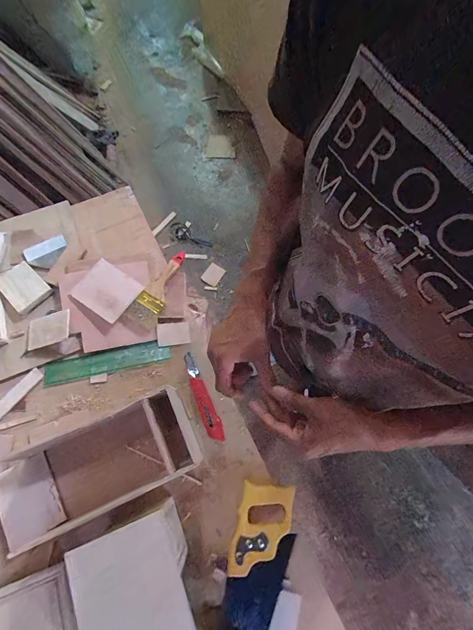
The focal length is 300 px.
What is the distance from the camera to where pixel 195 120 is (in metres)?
1.965

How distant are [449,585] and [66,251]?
1823 mm

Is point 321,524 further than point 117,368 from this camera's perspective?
Yes

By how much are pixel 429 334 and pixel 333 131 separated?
0.174m

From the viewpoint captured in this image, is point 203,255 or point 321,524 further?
point 203,255

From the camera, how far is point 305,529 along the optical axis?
1268 mm

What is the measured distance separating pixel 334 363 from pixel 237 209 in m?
1.516

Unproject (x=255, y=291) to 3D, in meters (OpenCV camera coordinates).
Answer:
(0.026, -0.033, 0.406)

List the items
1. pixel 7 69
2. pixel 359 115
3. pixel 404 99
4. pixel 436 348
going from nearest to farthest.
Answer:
pixel 404 99, pixel 359 115, pixel 436 348, pixel 7 69

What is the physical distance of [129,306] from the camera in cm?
62.1

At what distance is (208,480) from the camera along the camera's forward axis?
55.9cm

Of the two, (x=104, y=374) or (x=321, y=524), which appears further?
(x=321, y=524)

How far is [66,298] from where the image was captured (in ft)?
2.077

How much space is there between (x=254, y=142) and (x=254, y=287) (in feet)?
5.848

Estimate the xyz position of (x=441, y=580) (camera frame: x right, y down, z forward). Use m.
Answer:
(0.825, 1.070, 1.195)

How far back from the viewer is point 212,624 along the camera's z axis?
1.550 feet

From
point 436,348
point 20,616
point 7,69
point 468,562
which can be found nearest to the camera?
point 436,348

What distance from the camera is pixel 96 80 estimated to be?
6.699 feet

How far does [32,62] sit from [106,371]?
203.0 cm

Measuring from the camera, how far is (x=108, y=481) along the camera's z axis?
551 millimetres

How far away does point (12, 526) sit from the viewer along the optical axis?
1.660 ft

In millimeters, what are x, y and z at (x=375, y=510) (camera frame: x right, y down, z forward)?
(621, 876, 1330)

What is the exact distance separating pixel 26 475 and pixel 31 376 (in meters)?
0.183
